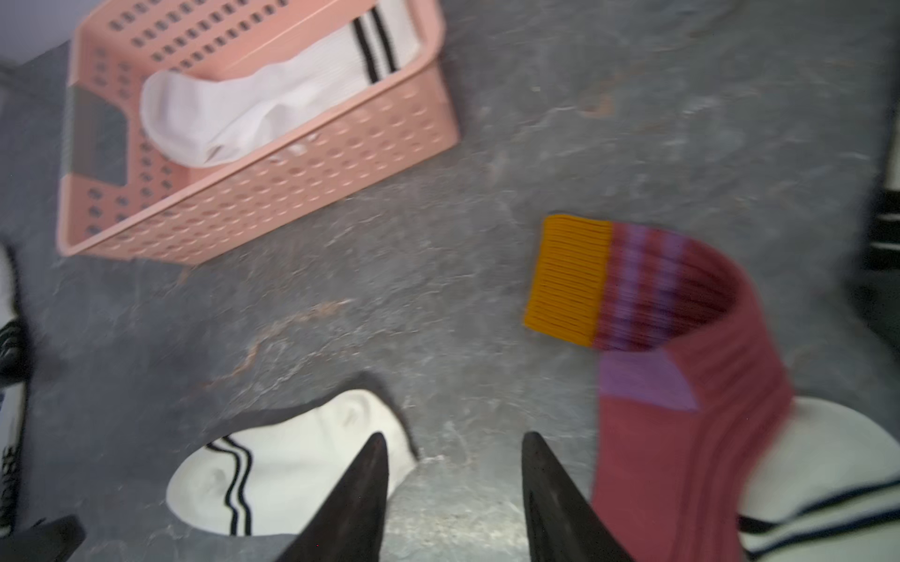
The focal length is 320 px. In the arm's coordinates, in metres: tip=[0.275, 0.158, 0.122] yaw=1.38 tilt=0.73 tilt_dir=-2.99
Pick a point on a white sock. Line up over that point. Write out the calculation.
White sock: pixel (254, 484)
Where the gripper would land: (505, 398)
Error right in the image ≈ -0.191 m
Error up in the image ≈ -0.066 m
Image right, in the arm's axes = (cos(yaw), sin(yaw)) = (cos(1.38), sin(1.38)) = (0.190, 0.982)
Image up, in the arm's axes = (-sin(yaw), cos(yaw)) = (-0.982, 0.190)
Move = error right * image right + error up * image up = -0.191 * (0.190, 0.982) + (-0.066) * (-0.982, 0.190) = (0.029, -0.200) m
New position = tip + move = (0.275, 0.158) + (0.029, -0.200) = (0.304, -0.042) m
Length of the move = sqrt(0.029^2 + (-0.200)^2) = 0.202 m
Lined up before the move (within 0.02 m)? 0.202 >= 0.02, so no
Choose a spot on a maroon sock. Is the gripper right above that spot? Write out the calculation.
Maroon sock: pixel (695, 387)
Where the gripper would land: (505, 398)
Error right in the image ≈ 0.097 m
Error up in the image ≈ 0.012 m
Image right, in the arm's axes = (cos(yaw), sin(yaw)) = (cos(1.38), sin(1.38)) = (0.190, 0.982)
Image up, in the arm's axes = (-sin(yaw), cos(yaw)) = (-0.982, 0.190)
Move = error right * image right + error up * image up = 0.097 * (0.190, 0.982) + 0.012 * (-0.982, 0.190) = (0.007, 0.098) m
New position = tip + move = (0.275, 0.158) + (0.007, 0.098) = (0.282, 0.256) m
Length of the move = sqrt(0.007^2 + 0.098^2) = 0.098 m
Lined up (within 0.02 m)? 0.098 >= 0.02, so no
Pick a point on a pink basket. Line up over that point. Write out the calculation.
Pink basket: pixel (179, 213)
Where the gripper would land: (505, 398)
Error right in the image ≈ -0.208 m
Error up in the image ≈ 0.111 m
Image right, in the arm's axes = (cos(yaw), sin(yaw)) = (cos(1.38), sin(1.38)) = (0.190, 0.982)
Image up, in the arm's axes = (-sin(yaw), cos(yaw)) = (-0.982, 0.190)
Move = error right * image right + error up * image up = -0.208 * (0.190, 0.982) + 0.111 * (-0.982, 0.190) = (-0.149, -0.183) m
New position = tip + move = (0.275, 0.158) + (-0.149, -0.183) = (0.126, -0.025) m
Length of the move = sqrt((-0.149)^2 + (-0.183)^2) = 0.236 m
Lined up before the move (within 0.02 m)? 0.236 >= 0.02, so no
